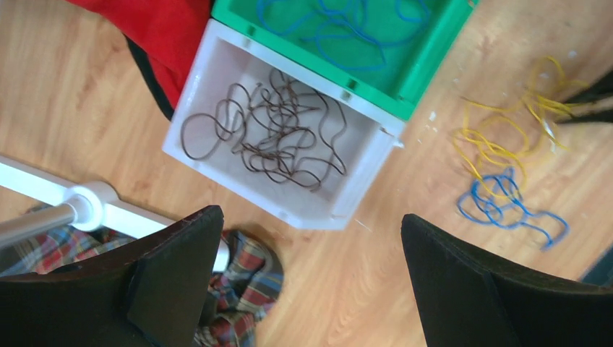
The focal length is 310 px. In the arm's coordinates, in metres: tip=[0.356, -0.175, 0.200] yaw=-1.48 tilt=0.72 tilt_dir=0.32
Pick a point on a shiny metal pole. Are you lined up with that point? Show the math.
Shiny metal pole: pixel (30, 224)
Spot straight below the gripper: (347, 164)
Error right in the picture ~ -0.299 m
Error up in the picture ~ -0.060 m
Picture right, in the arm's axes = (cos(yaw), sin(yaw)) = (cos(-1.48), sin(-1.48)) = (0.091, -0.996)
Picture up, in the arm's axes = (-sin(yaw), cos(yaw)) = (0.996, 0.091)
Move = error right * picture right + error up * picture up = -0.299 * (0.091, -0.996) + (-0.060) * (0.996, 0.091) = (-0.087, 0.292) m
Target = tip + move = (0.356, -0.175) + (-0.087, 0.292) = (0.269, 0.117) m
Length of the move = sqrt((-0.087)**2 + 0.292**2) = 0.305 m
Lined up (within 0.02 m)? 0.305 >= 0.02, so no
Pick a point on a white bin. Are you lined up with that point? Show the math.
White bin: pixel (233, 61)
Spot straight below the gripper: (347, 164)
Error right in the picture ~ -0.105 m
Error up in the picture ~ 0.097 m
Picture right, in the arm's axes = (cos(yaw), sin(yaw)) = (cos(-1.48), sin(-1.48)) = (0.091, -0.996)
Picture up, in the arm's axes = (-sin(yaw), cos(yaw)) = (0.996, 0.091)
Move = error right * picture right + error up * picture up = -0.105 * (0.091, -0.996) + 0.097 * (0.996, 0.091) = (0.087, 0.113) m
Target = tip + move = (0.356, -0.175) + (0.087, 0.113) = (0.443, -0.062) m
Length of the move = sqrt(0.087**2 + 0.113**2) = 0.143 m
Lined up (within 0.02 m)? 0.143 >= 0.02, so no
